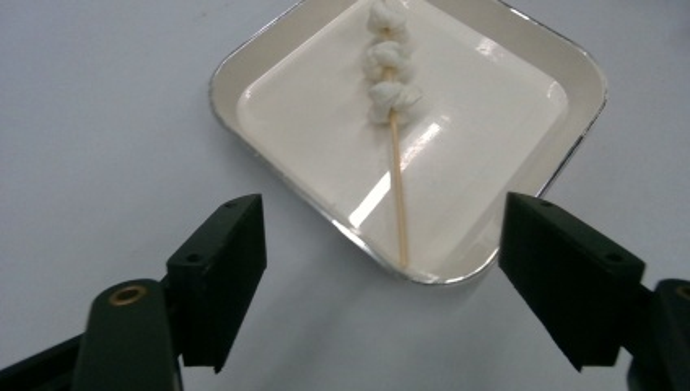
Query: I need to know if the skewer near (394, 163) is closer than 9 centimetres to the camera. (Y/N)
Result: N.
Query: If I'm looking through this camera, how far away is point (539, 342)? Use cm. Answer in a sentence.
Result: The camera sees point (539, 342) at a depth of 14 centimetres.
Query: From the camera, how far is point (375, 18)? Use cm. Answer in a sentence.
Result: Point (375, 18) lies at roughly 20 centimetres from the camera.
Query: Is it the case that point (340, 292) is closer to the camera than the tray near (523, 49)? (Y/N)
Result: Y.
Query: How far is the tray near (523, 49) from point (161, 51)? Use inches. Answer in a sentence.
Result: Between the tray near (523, 49) and point (161, 51), the distance is 8 inches.
